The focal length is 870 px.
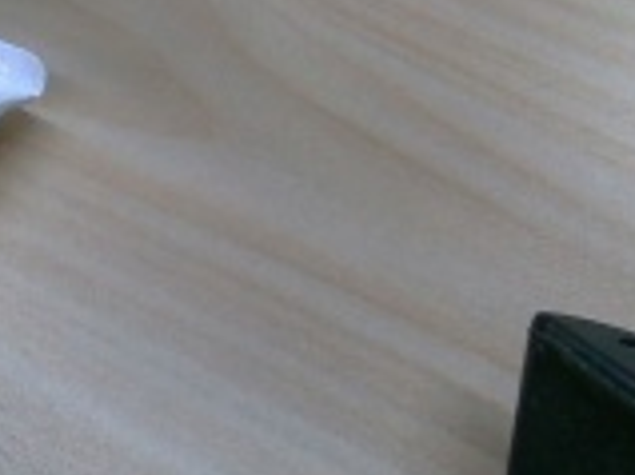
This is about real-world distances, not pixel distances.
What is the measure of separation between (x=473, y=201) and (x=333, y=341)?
1.26 inches

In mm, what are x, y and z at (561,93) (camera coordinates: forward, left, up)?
(149, -36, 22)

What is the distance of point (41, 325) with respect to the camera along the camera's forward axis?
0.110 meters

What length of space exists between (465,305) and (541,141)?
3.3cm

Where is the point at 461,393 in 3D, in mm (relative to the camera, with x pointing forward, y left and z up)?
(115, -18, -20)

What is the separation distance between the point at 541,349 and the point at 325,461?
0.101 ft

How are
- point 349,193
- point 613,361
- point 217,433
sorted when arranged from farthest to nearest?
point 349,193
point 217,433
point 613,361

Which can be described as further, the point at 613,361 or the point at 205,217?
the point at 205,217

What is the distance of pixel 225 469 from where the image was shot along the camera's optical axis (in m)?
0.104

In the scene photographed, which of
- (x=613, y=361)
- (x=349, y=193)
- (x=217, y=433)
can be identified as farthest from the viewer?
(x=349, y=193)

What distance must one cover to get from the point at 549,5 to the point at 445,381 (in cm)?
7.5

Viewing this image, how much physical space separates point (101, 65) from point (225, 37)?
0.069 ft

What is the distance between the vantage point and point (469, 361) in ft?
0.388

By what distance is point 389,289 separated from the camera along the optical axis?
0.402 ft

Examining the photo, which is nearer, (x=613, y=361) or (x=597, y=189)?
(x=613, y=361)

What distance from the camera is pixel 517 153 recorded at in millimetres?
140

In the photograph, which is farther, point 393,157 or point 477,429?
point 393,157

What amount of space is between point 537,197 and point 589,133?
0.053ft

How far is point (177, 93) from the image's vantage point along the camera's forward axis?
13.6cm

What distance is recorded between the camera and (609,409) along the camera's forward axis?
8.1 centimetres

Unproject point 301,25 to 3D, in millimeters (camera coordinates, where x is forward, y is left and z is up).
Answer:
(149, 3, 35)

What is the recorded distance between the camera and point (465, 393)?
0.379 feet

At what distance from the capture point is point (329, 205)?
129 millimetres
